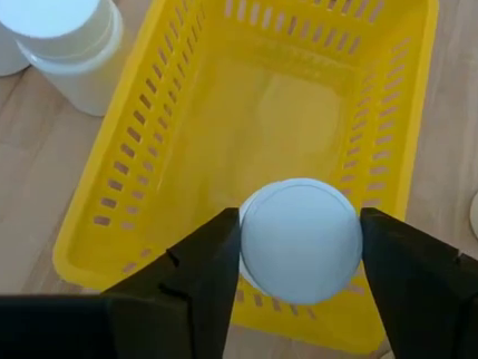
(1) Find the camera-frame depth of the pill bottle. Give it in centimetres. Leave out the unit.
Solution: 10.4
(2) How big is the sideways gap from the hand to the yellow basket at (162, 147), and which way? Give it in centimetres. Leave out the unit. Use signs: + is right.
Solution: -6.0
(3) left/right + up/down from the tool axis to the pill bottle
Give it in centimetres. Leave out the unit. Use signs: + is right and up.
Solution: (+0.0, -0.2)
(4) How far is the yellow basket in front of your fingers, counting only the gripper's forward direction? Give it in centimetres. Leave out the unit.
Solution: 6.9
